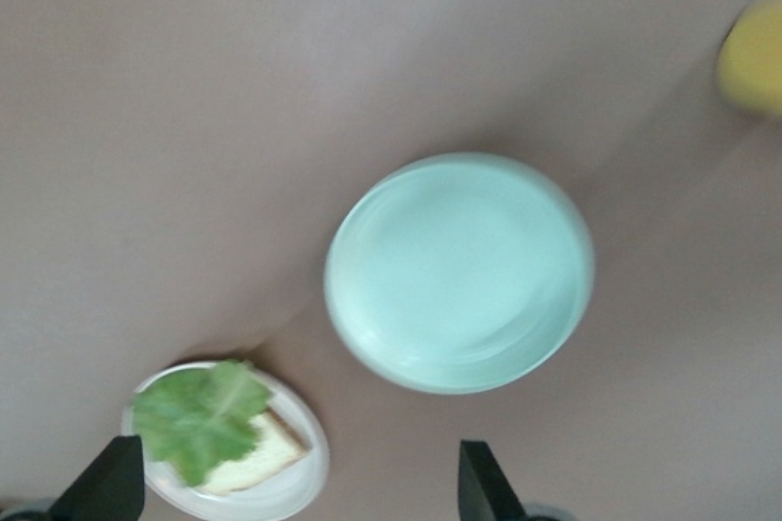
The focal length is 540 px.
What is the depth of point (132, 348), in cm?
51.6
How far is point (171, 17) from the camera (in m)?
0.393
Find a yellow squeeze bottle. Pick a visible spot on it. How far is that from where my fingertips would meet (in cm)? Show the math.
Where the fingertips would meet: pixel (306, 451), depth ≈ 16.4 cm
Yellow squeeze bottle: pixel (754, 53), depth ≈ 32.4 cm
Forward = object depth − fingertip depth = 32.4 − 16.4 = 16.0 cm
Right of the fingertips ≈ 26.3 cm
Down from the fingertips ≈ -18.4 cm
Straight-line distance = √(forward² + right² + down²) = √(16.0² + 26.3² + (-18.4)²) = 35.9 cm
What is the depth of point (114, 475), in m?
0.130
